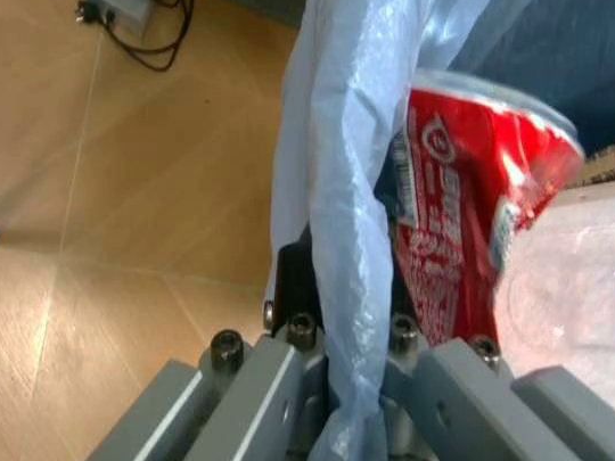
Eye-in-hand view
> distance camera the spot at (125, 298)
Looks like 76 centimetres.
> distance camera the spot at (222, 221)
Looks like 88 centimetres.
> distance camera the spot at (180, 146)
Looks like 88 centimetres.
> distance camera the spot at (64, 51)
Looks like 82 centimetres.
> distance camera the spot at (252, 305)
Looks like 86 centimetres.
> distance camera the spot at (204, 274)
Looks like 83 centimetres.
